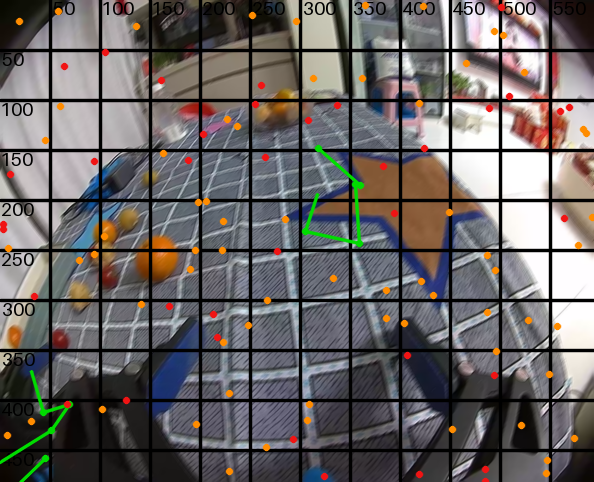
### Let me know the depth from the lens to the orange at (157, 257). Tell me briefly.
Depth: 0.148 m.

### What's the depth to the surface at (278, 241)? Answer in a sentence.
Its depth is about 0.168 m.

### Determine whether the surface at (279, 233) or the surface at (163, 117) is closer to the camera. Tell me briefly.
The surface at (279, 233), it seems.

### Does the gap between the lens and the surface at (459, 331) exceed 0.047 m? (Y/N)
Y

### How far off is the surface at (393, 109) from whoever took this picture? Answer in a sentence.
That's 1.295 m.

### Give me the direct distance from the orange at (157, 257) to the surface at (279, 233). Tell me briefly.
Somewhere around 0.096 m.

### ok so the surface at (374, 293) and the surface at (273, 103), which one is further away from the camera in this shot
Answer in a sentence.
It would be the surface at (273, 103).

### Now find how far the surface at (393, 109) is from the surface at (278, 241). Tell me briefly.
Straight line: 1.661 m.

